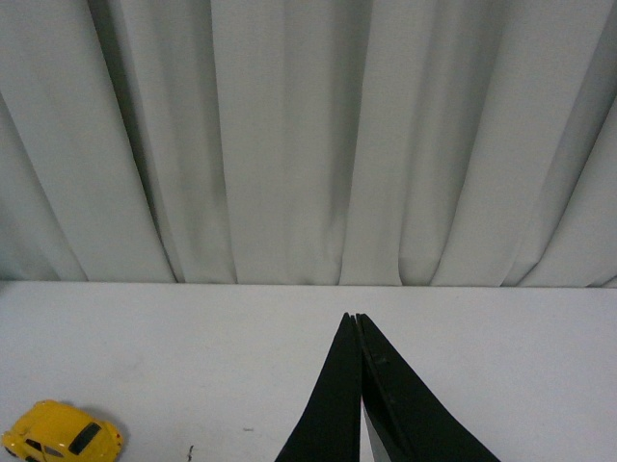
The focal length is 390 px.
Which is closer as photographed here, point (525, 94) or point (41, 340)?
point (525, 94)

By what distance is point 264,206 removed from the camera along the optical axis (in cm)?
46.6

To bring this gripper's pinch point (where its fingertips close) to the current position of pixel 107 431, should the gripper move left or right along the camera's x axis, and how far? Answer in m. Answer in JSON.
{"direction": "left", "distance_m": 0.192}

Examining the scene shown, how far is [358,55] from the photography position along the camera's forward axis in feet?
1.24

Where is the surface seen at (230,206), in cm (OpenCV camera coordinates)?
(-9.4, -3.5, 46.6)

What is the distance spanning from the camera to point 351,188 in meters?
0.44

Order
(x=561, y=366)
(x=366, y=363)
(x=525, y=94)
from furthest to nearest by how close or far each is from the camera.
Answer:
(x=561, y=366) > (x=525, y=94) > (x=366, y=363)

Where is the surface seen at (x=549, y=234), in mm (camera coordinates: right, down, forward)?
(309, -2, 489)

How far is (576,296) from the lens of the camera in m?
0.54

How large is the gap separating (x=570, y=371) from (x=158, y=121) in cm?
53.8

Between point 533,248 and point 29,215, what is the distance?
666 millimetres

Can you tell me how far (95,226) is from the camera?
0.50 meters

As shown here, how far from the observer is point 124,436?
1.219 feet

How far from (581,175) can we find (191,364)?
499 millimetres

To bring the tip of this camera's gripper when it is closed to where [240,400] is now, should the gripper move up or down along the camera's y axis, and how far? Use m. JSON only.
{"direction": "down", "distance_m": 0.153}

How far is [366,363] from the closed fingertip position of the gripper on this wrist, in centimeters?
2.2

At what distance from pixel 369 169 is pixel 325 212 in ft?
0.27

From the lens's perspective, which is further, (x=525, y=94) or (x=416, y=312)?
(x=416, y=312)

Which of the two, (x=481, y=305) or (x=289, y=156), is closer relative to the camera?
(x=289, y=156)

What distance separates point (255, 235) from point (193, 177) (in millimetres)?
105

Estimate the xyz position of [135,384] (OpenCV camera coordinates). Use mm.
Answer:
(-193, 166, 423)

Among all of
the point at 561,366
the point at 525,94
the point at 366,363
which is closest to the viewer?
the point at 366,363

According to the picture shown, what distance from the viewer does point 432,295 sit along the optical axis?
0.55 m

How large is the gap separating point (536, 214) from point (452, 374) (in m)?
0.22

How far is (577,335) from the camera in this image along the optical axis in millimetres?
480

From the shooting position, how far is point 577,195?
441 mm

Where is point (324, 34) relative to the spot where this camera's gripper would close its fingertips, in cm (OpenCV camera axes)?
(0.7, -21.3, 26.0)
